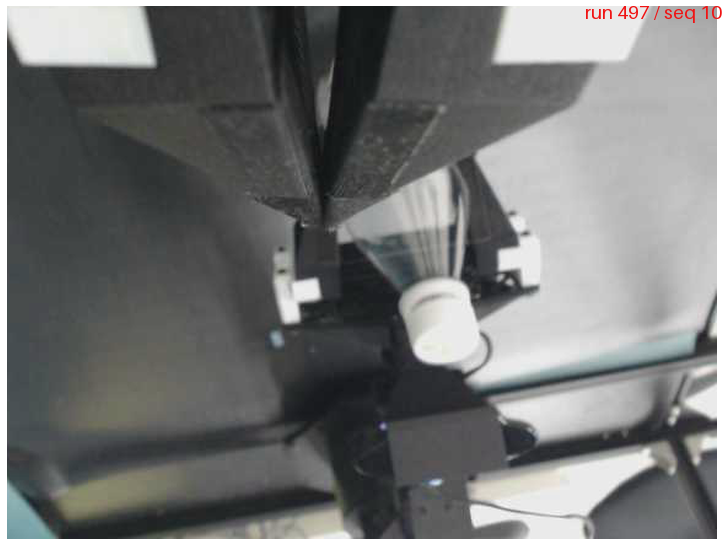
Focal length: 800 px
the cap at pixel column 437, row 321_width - 0.03 m.
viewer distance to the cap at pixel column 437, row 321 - 0.35 m.
